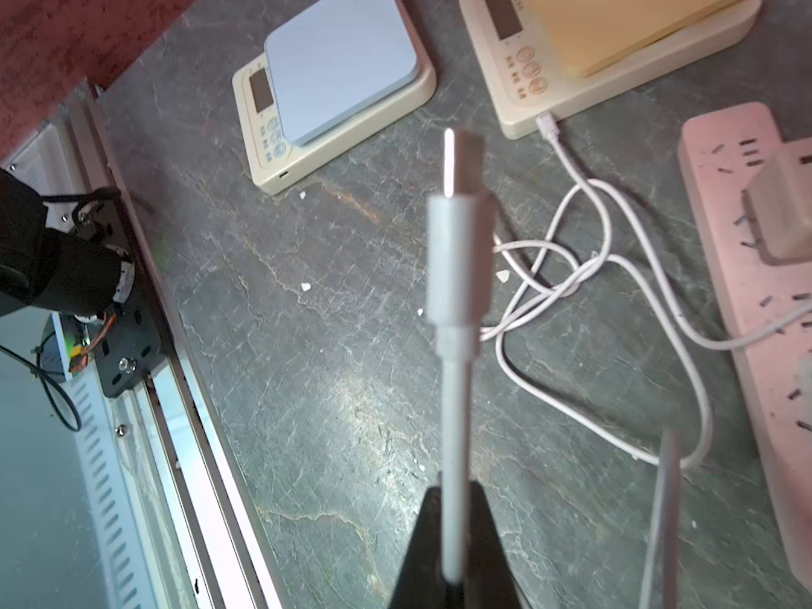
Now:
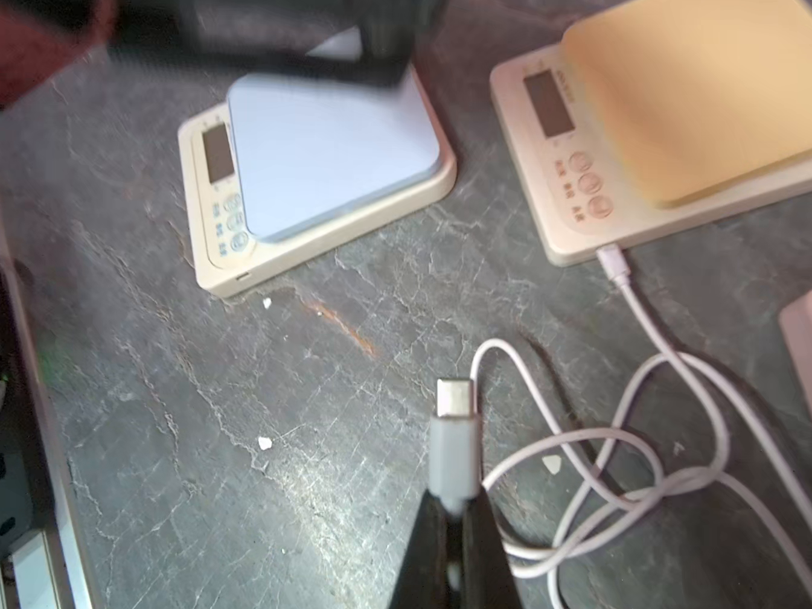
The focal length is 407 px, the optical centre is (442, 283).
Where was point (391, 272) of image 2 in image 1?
[389, 161]
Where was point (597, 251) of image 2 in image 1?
[535, 119]
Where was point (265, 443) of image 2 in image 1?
[306, 286]
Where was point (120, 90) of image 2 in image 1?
[188, 58]
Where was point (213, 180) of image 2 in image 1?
[259, 110]
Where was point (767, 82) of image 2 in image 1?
out of view
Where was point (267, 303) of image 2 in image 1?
[303, 195]
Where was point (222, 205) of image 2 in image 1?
[266, 127]
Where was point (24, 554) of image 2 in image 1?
[158, 371]
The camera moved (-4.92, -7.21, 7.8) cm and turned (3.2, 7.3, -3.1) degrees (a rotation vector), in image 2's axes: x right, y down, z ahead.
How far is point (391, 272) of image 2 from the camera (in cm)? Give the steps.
Same point in image 1: (389, 161)
Lens distortion: small, but non-square pixels can throw off triangulation
Depth ≈ 25.4 cm
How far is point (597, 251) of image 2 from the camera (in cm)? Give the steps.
Same point in image 1: (535, 119)
Lens distortion: small, but non-square pixels can throw off triangulation
Depth ≈ 21.9 cm
